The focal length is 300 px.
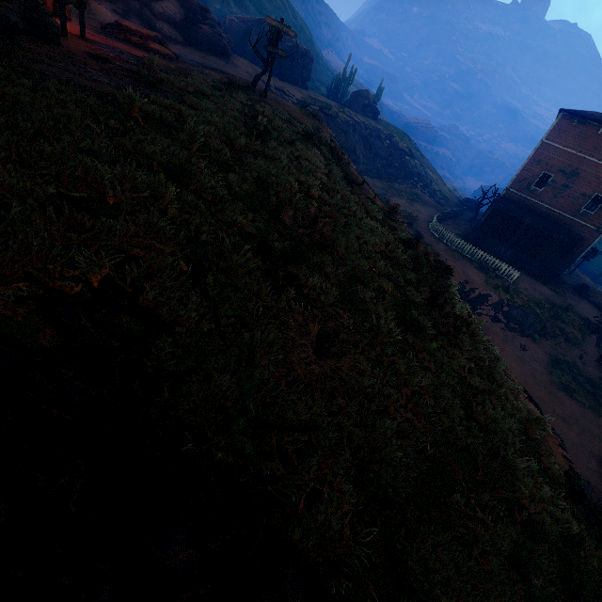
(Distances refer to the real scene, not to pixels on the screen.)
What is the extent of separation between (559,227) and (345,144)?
2223 cm

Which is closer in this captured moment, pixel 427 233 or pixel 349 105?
pixel 427 233

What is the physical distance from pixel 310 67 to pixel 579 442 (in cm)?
4671

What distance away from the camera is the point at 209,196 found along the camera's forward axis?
4582mm

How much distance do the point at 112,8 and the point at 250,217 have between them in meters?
26.6

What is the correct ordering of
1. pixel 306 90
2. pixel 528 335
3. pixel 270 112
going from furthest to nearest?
pixel 306 90
pixel 528 335
pixel 270 112

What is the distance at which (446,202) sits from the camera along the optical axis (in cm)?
4238

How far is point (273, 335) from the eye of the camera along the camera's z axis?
3170mm

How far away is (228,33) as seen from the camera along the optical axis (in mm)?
37469

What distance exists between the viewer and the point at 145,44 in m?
13.6

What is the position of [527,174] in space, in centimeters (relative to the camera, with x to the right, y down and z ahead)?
(1915, -1071, 2548)

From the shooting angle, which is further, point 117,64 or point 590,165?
point 590,165

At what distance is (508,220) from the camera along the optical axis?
27188mm

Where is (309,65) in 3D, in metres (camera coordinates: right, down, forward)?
(1.17, -30.77, 39.31)

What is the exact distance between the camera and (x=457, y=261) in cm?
2312

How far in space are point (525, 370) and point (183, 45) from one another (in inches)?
1269

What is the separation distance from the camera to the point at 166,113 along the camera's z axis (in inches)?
229

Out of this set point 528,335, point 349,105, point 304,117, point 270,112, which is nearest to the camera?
point 270,112

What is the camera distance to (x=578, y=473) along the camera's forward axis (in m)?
6.08

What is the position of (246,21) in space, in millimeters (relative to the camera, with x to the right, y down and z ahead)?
(-6778, -35067, 37719)

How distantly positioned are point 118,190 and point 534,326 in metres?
25.9

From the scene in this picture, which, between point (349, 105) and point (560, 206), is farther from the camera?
point (349, 105)

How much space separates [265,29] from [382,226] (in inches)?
1629
